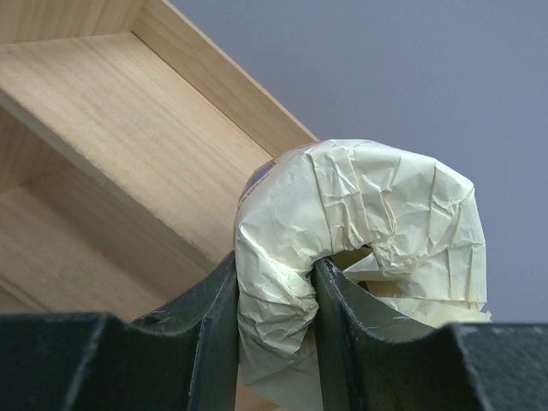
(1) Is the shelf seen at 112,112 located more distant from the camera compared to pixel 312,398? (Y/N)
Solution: Y.
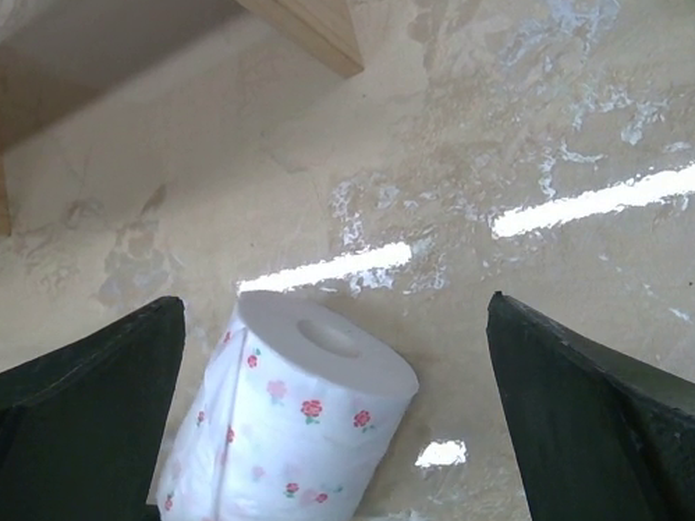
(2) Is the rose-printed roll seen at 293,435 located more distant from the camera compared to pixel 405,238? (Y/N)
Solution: N.
